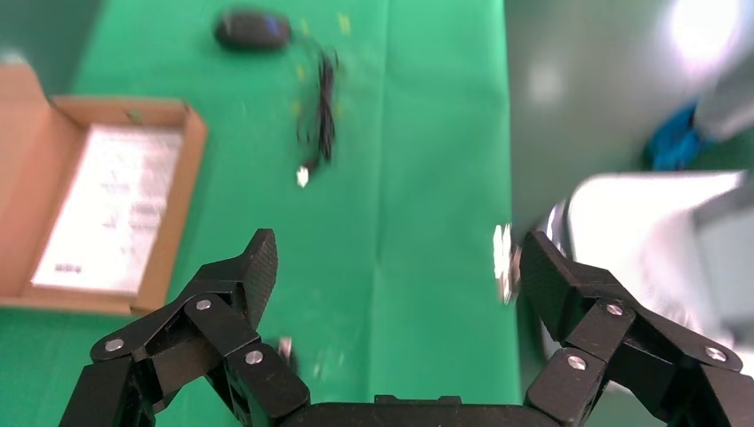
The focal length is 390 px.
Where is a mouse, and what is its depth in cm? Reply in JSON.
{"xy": [250, 30], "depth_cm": 49.1}
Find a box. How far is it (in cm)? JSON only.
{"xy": [45, 124], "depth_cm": 43.3}
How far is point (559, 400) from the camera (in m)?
0.074
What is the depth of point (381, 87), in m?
0.482
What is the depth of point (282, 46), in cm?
50.5
